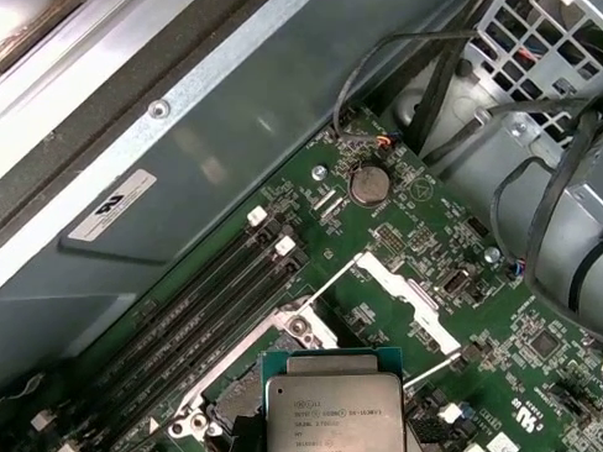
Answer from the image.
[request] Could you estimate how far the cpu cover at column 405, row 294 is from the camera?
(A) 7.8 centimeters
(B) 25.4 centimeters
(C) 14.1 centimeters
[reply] B
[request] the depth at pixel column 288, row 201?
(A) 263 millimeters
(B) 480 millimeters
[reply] A
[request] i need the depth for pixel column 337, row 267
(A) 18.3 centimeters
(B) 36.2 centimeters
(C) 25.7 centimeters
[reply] C
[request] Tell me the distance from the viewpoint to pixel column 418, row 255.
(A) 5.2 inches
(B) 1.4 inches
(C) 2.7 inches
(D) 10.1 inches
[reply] D
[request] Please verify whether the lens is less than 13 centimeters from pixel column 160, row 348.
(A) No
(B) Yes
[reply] A
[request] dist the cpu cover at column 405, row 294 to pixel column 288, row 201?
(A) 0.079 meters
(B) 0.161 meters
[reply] A
